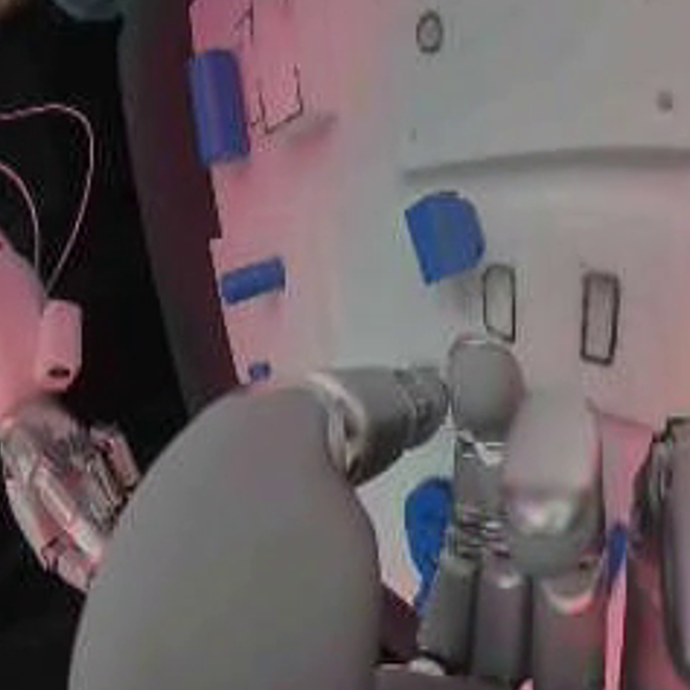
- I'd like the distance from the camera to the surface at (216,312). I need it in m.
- 0.423 meters
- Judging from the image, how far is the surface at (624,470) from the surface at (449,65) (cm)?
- 13.2 centimeters
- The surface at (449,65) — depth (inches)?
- 5.1 inches
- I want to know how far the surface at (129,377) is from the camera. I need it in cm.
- 66.1 centimeters
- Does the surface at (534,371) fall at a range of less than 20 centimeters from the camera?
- yes
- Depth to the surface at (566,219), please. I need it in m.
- 0.111 meters
